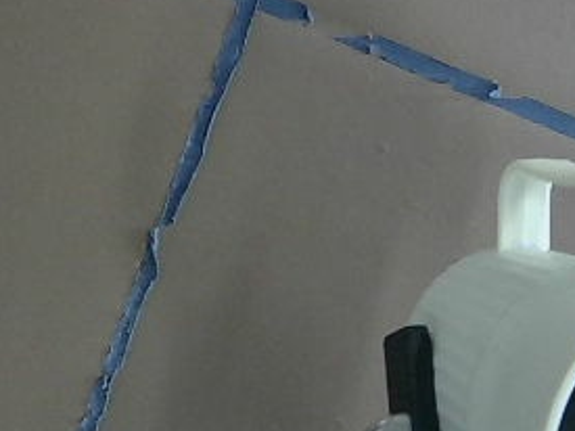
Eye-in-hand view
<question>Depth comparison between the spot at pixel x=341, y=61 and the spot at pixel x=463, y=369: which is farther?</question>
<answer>spot at pixel x=341, y=61</answer>
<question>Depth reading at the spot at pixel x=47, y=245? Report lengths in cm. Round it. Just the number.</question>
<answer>40</answer>
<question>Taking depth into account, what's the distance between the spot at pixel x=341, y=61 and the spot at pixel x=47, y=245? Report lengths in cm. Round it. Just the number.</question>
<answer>15</answer>
